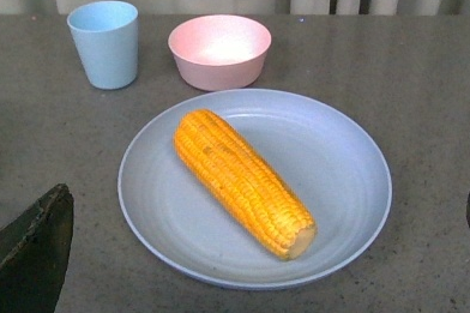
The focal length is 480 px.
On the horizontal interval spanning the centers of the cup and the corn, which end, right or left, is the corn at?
right
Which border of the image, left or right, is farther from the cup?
right
